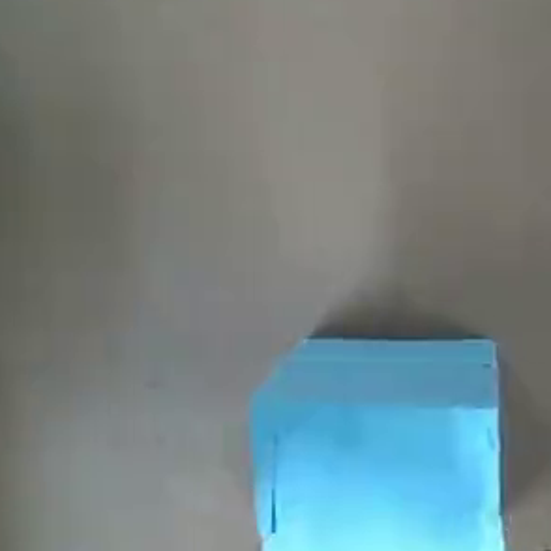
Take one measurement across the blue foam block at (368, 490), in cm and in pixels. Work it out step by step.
Actual size ≈ 5.4 cm
Edges: (253, 490), (501, 490)
Size in pixels = 501 - 253 = 248 px
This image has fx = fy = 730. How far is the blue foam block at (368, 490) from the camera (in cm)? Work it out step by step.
Distance from the camera = focal length * actual size / size in pixels = 730 * 5.4 / 248 = 15.9 cm
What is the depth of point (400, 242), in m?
0.209
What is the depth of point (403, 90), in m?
0.200
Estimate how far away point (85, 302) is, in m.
0.224
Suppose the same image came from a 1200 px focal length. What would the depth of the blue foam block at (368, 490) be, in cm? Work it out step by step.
Distance from the camera = focal length * actual size / size in pixels = 1200 * 5.4 / 248 = 26.1 cm
